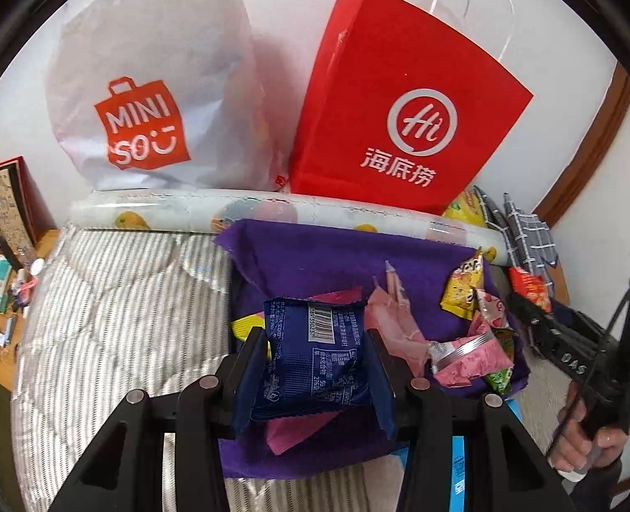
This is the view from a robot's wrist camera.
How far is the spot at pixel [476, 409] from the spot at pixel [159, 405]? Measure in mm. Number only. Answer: 107
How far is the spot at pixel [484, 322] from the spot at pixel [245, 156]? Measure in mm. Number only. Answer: 290
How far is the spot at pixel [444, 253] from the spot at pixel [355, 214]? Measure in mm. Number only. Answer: 141
